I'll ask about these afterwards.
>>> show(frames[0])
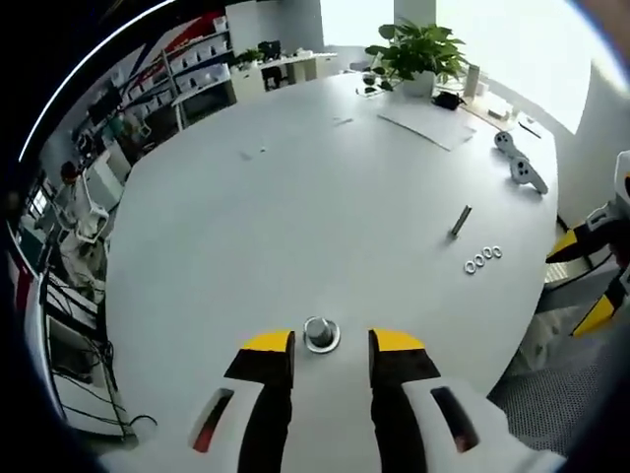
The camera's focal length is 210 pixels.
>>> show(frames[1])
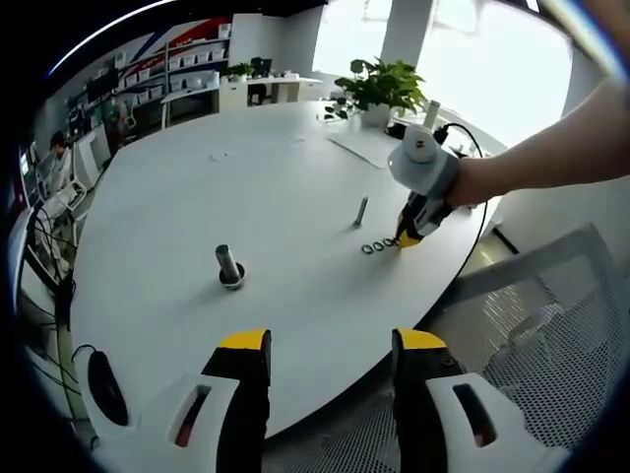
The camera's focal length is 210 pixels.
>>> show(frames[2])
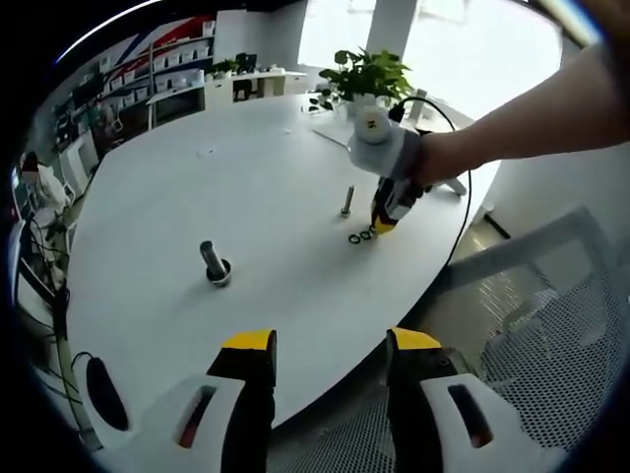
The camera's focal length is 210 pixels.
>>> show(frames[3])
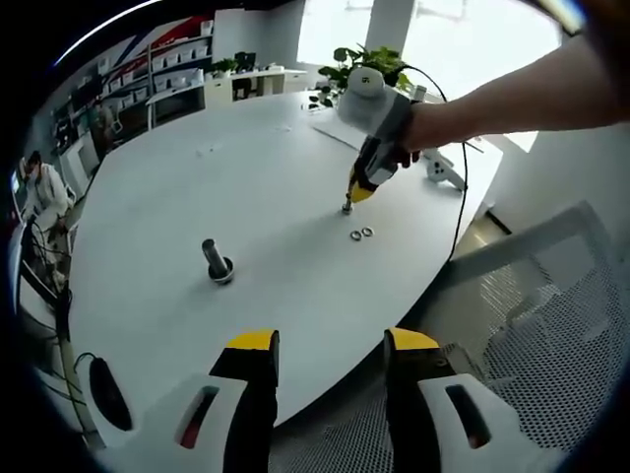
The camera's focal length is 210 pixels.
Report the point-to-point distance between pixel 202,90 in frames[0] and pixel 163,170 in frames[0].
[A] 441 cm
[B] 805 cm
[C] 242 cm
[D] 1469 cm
[C] 242 cm
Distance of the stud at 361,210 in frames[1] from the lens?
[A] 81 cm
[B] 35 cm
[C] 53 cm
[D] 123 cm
[B] 35 cm
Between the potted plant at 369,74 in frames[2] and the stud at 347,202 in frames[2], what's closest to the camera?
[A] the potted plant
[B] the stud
[B] the stud
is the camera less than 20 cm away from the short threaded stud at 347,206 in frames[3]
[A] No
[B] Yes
[A] No
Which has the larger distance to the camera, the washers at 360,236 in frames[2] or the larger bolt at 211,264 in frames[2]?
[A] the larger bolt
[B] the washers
[B] the washers
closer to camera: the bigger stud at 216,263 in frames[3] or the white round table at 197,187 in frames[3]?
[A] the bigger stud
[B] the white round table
[A] the bigger stud
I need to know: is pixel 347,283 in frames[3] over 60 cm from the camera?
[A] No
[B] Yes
[A] No
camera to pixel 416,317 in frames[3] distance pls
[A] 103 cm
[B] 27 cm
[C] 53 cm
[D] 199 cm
[B] 27 cm
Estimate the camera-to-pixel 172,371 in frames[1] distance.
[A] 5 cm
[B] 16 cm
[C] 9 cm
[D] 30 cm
[B] 16 cm
